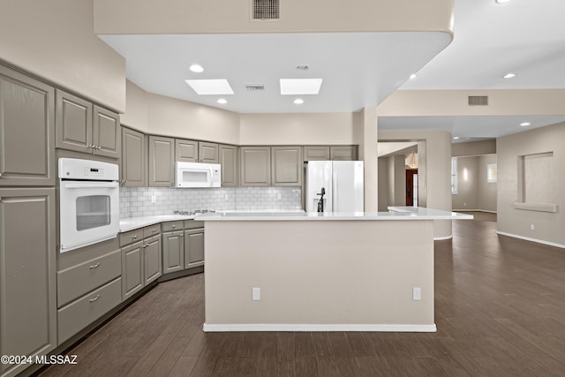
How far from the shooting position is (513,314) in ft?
10.6

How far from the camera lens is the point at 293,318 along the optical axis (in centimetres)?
293

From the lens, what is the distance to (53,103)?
7.79 feet

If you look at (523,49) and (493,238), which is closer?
(523,49)

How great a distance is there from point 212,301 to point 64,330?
3.83 feet

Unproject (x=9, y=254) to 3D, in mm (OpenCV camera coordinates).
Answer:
(-1762, 427, 1993)

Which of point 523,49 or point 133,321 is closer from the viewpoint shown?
point 133,321

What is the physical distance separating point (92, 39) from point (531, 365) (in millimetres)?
4493

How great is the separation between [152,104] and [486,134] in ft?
26.3

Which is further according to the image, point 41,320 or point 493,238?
point 493,238

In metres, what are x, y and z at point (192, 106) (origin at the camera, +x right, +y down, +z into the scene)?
(-1.48, -1.35, 5.09)

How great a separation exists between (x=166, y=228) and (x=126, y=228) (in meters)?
0.97

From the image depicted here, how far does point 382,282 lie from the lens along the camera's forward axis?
2.93 metres

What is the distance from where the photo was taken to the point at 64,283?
2.46 metres

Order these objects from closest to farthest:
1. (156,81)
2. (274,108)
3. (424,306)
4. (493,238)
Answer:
(424,306) < (156,81) < (274,108) < (493,238)

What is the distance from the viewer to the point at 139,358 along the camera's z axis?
2.47 metres

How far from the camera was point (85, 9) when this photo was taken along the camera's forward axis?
265 centimetres

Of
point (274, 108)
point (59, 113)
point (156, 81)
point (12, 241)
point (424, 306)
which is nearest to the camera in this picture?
point (12, 241)

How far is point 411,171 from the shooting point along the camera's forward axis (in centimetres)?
1396

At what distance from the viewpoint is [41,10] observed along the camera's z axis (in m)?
2.22

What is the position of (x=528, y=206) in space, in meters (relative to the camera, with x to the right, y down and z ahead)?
(5.89, 0.42, 7.40)

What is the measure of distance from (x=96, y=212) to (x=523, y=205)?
29.3 ft

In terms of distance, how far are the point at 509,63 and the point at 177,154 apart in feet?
17.0
